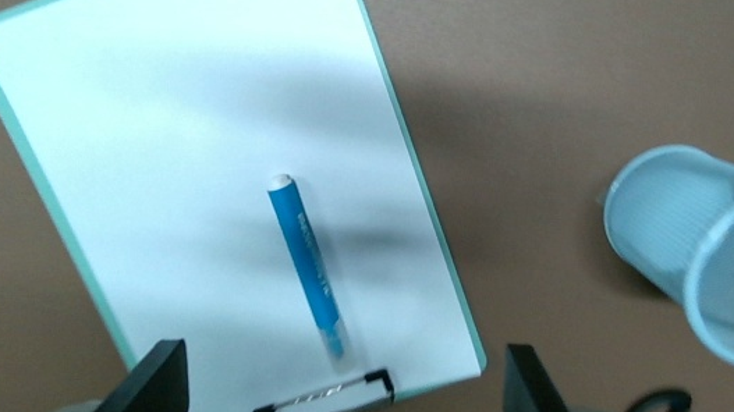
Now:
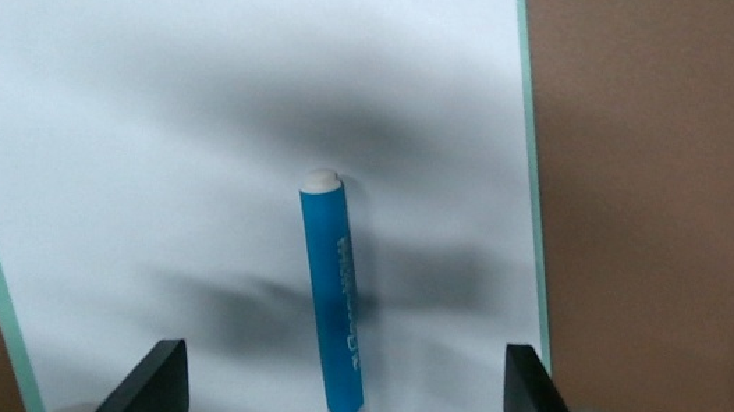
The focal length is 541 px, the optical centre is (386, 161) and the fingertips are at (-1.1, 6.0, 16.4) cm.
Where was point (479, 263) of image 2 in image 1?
[395, 232]
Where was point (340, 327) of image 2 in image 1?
[311, 270]
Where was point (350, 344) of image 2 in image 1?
[320, 280]
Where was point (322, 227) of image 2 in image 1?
[285, 209]
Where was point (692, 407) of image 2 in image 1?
[560, 283]
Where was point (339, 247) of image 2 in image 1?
[299, 219]
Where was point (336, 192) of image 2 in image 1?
[290, 186]
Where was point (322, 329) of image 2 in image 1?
[300, 271]
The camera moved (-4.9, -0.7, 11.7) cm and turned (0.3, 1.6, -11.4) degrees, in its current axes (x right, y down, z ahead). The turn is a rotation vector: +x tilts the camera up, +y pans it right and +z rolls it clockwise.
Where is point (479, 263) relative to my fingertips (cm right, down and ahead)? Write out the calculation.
Match in image 1: (395, 232)
Lens distortion: small
Without the rotation = (395, 232) rotated by (-0.3, -1.6, 11.4) degrees = (365, 234)
Shift in x = 365 - 479 = -114 px
Pixels from centre = 365 - 386 = -21 px
Depth = (focal length · move right - pixels from centre · move ahead) / shift = (541 · (-4.9) - (-21) · 11.7) / (-114) = (-2650.9 - (-245.7)) / (-114) = -2405.2 / (-114) = 21.1 cm
Right of the camera = (x - centre x) · depth / focal length = (479 - 386) · 21.1 / 541 = 3.6 cm
Down from the camera = (y - centre y) · depth / focal length = (263 - 161) · 21.1 / 541 = 4.0 cm
Offset = (right, down, depth) - fingertips = (3.6, 4.0, 21.1) - (-1.1, 6.0, 16.4) = (4.7, -2.0, 4.7) cm
Between the fingers? no
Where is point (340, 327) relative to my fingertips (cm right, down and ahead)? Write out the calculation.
Match in image 1: (311, 270)
Lens distortion: small
Without the rotation = (311, 270) rotated by (-0.3, -1.6, 11.4) degrees = (275, 255)
Shift in y = 255 - 327 = -72 px
Pixels from centre = 255 - 161 = 94 px
Depth = (focal length · move down - pixels from centre · move ahead) / shift = (541 · (-0.7) - 94 · 11.7) / (-72) = (-378.7 - 1099.8) / (-72) = -1478.5 / (-72) = 20.5 cm
Right of the camera = (x - centre x) · depth / focal length = (340 - 386) · 20.5 / 541 = -1.7 cm
Down from the camera = (y - centre y) · depth / focal length = (327 - 161) · 20.5 / 541 = 6.3 cm
Offset = (right, down, depth) - fingertips = (-1.7, 6.3, 20.5) - (-1.1, 6.0, 16.4) = (-0.6, 0.3, 4.1) cm
Between the fingers? no
